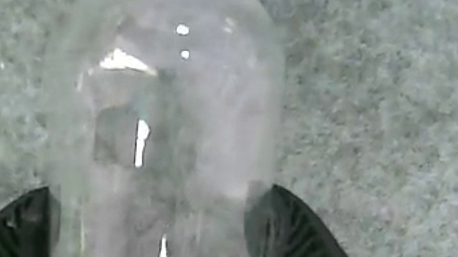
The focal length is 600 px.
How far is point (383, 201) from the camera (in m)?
0.147
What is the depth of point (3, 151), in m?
0.127
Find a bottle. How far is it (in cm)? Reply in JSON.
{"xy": [164, 75], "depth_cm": 12.1}
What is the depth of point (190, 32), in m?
0.120
